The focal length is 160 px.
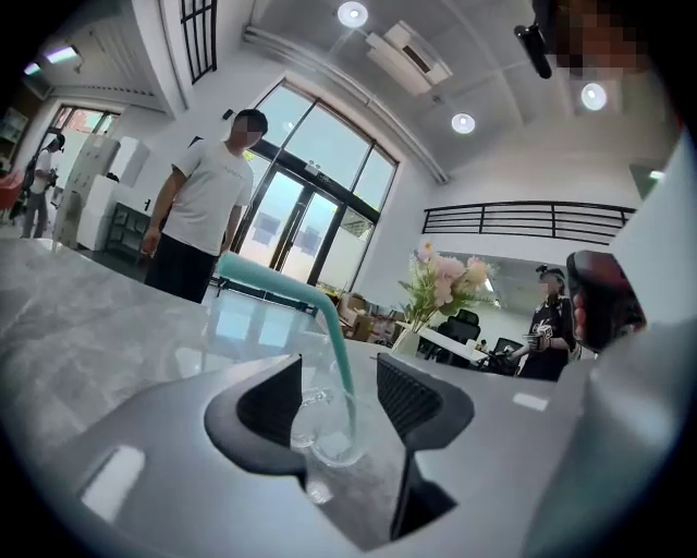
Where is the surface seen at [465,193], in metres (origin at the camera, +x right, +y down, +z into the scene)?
(3.142, -2.154, 3.458)

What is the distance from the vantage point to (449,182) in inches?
156.08

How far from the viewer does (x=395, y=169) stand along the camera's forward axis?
3972 millimetres

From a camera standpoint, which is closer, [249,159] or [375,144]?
[249,159]

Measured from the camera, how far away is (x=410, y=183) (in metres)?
3.92

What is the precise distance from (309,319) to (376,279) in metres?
1.82

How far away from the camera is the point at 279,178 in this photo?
269.6 centimetres

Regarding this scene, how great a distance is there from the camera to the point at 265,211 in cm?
270.3

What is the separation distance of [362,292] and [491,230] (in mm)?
3241

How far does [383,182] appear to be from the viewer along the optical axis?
12.837 ft

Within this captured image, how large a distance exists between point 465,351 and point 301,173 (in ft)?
11.68

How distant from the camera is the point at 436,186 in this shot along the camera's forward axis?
433.1cm

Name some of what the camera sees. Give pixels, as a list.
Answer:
- small clear glass cup [323, 426]
- teal bent straw [335, 339]

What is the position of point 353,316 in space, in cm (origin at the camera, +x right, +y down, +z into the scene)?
(14.8, 74.6, 293.7)

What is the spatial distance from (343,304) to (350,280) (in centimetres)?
73.0

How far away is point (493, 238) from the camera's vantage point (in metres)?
2.64

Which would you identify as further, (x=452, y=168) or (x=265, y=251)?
(x=452, y=168)
